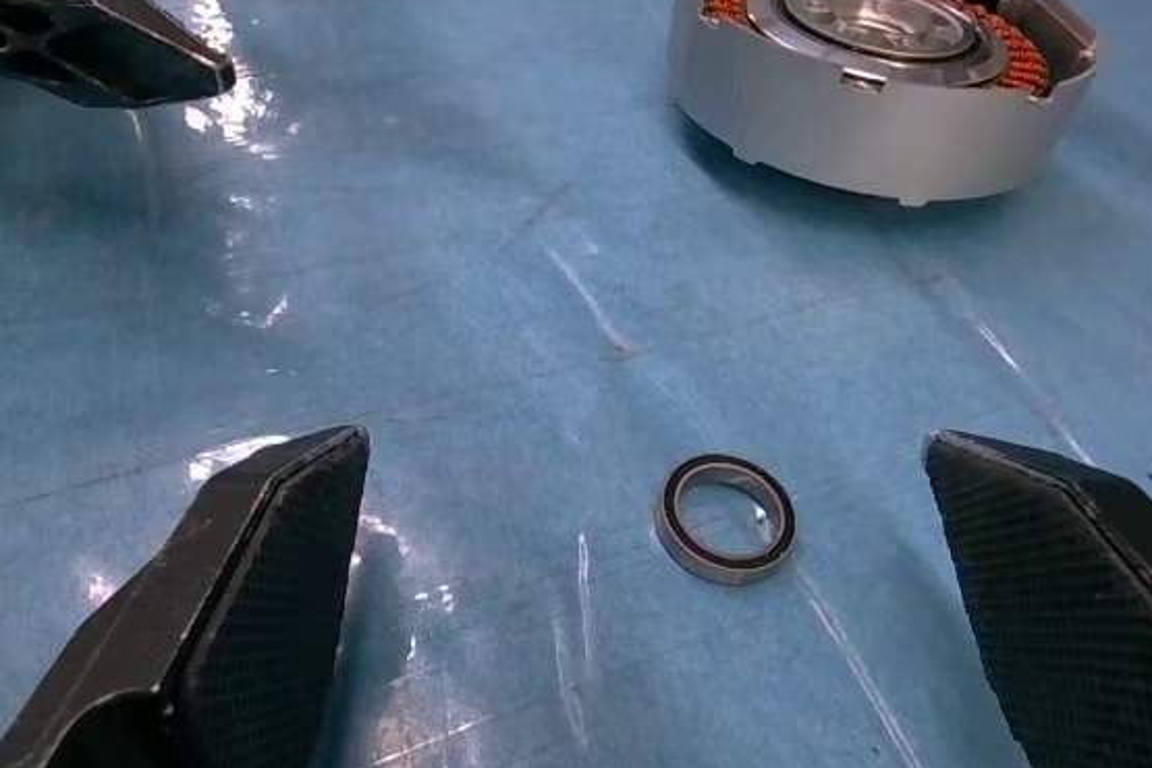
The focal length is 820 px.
With the gripper opened to 5 cm, will the small metal washer at pixel (700, 559) fit between the fingers? Reply YES or NO.
Answer:
YES
I'd like the distance from the camera to the small metal washer at pixel (700, 559). (in centimetres)
Answer:
It's 11.5 cm away.
